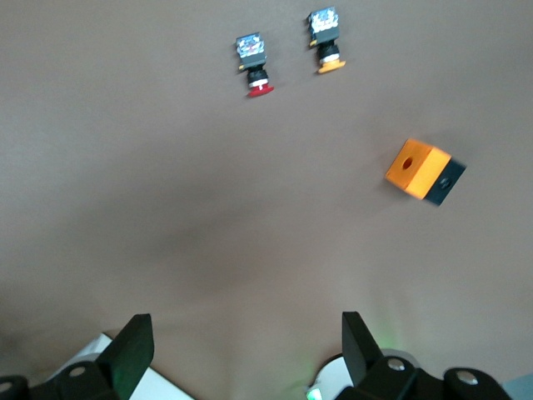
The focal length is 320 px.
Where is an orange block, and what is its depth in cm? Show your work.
Location: (415, 170)
Opposite edges: (403, 189), (431, 145)
Size in the image = sqrt((431 - 403)^2 + (189 - 145)^2) = 52 px
Real size: about 7.3 cm
Distance from the camera = focal length * real size / size in the image = 320 * 7.3 / 52 = 44.9 cm
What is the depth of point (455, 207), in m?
0.577
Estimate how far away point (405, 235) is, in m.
0.589
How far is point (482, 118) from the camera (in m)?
0.522
